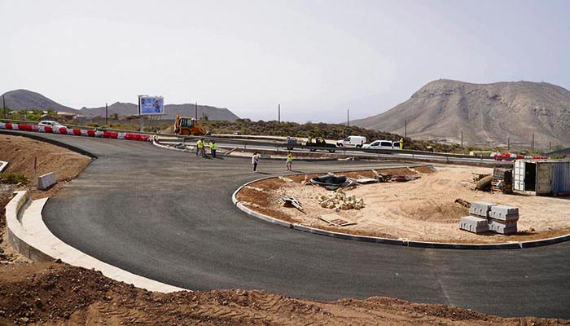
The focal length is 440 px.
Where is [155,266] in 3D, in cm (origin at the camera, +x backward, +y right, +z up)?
(-1227, -363, -290)

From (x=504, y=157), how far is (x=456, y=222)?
3073 cm

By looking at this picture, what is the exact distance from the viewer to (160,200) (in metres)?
20.5

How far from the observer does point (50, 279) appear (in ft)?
28.7

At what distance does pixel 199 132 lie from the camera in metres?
52.3

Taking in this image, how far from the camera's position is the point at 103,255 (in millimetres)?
13016

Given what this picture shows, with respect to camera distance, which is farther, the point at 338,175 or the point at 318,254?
the point at 338,175

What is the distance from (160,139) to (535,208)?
37201 millimetres

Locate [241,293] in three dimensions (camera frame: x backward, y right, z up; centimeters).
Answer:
(-951, -95, -285)

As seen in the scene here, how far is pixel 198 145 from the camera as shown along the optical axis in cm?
3728

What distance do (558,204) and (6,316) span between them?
89.1 feet

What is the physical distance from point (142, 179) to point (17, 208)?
8981 mm

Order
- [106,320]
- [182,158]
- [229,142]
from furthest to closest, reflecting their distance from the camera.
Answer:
[229,142]
[182,158]
[106,320]

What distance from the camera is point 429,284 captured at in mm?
11617

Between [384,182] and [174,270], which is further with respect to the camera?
[384,182]

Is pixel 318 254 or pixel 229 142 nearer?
pixel 318 254

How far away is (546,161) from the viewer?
27734mm

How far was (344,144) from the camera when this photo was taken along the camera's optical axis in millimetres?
53344

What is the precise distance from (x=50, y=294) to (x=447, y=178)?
28116 millimetres

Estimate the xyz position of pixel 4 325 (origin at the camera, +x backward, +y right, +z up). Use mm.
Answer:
(-7246, -4662, -2700)

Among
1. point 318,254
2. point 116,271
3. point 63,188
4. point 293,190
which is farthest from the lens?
point 293,190

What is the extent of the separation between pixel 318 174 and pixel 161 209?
14.7m

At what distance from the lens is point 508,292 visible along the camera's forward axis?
11.1m
